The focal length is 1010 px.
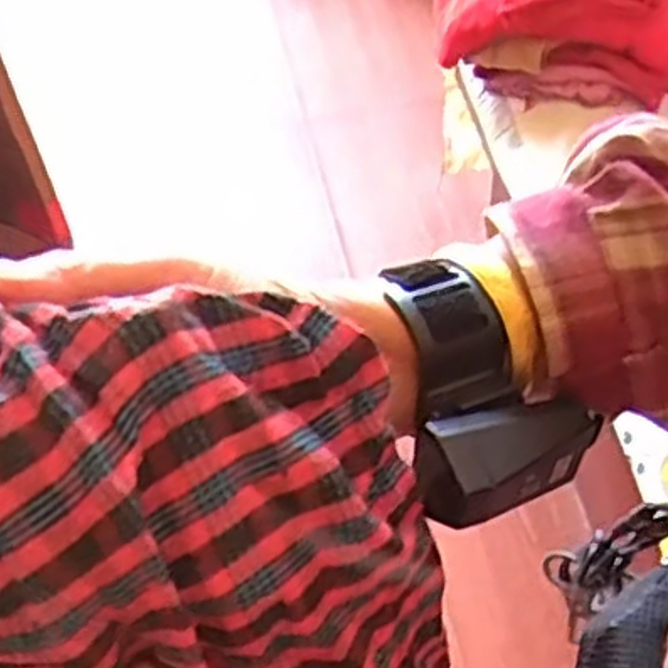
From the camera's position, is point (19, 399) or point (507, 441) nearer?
point (19, 399)

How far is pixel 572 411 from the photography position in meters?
0.36

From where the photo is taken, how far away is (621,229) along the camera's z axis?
359mm

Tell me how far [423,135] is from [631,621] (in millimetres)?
1694

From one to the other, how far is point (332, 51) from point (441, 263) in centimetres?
187.2

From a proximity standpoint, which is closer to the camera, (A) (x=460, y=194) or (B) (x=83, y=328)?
(B) (x=83, y=328)

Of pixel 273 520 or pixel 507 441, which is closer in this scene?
pixel 273 520

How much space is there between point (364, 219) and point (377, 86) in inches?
12.96

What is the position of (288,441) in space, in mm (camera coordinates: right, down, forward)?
(-12, 30, 279)

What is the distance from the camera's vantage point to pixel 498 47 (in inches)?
53.01

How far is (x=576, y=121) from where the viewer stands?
1.36 metres

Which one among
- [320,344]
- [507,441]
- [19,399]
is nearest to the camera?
[19,399]

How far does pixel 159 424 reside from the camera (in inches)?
10.37

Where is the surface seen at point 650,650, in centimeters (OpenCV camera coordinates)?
(14.2, 14.2, 43.2)

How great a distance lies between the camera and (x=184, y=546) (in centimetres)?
26.6

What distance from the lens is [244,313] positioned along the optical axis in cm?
29.0

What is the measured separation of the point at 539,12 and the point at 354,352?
1094 mm

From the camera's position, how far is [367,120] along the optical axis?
80.73 inches

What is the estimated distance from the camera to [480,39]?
4.430ft

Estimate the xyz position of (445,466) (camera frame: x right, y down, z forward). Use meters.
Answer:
(0.036, 0.043, 0.325)

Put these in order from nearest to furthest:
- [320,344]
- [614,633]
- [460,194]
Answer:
[320,344], [614,633], [460,194]

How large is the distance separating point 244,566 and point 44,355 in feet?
0.24

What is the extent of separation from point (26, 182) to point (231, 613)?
1628mm
